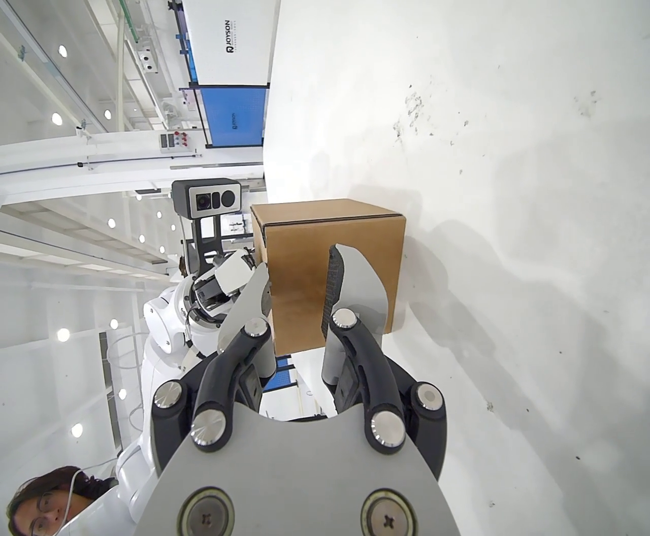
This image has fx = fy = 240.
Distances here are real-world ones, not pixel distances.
Judging from the image, how far is point (330, 53) from point (204, 192)? A rough figure will do. The vector from point (330, 53) to point (204, 192) has a length of 17 cm.
point (123, 154) further from lens than point (330, 53)
Reply YES or NO. YES.
Depth of point (455, 180) minus depth of point (513, 43)? A rough figure will do. The depth gap between point (513, 43) and the farther point (455, 180) is 3 cm.
Which is farther away in this picture, point (168, 166) or point (162, 237)? Of point (168, 166) and point (162, 237), the one with the larger depth is point (162, 237).
Estimate the distance that separates point (168, 166) and point (455, 180). A rough figure will do. Going straight from point (168, 166) to point (455, 180) covers 410 cm.
